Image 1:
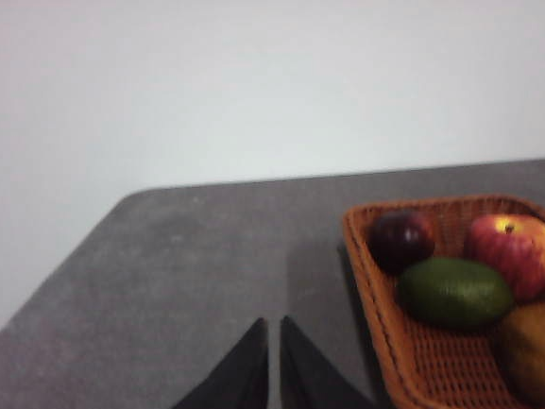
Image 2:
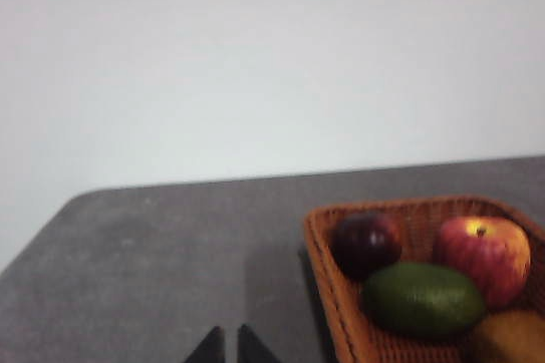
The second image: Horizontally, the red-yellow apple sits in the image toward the right.
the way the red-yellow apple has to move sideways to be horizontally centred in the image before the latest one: left.
